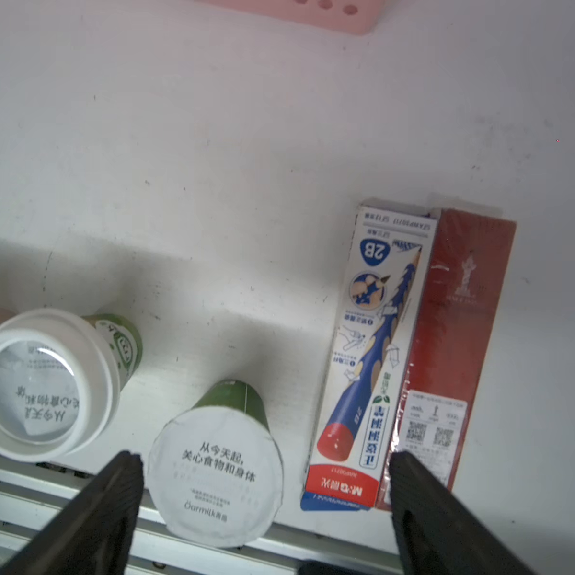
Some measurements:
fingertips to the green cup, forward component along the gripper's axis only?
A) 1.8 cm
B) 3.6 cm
B
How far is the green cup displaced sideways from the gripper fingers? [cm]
1.9 cm to the left.
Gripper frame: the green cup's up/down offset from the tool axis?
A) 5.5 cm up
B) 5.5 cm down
B
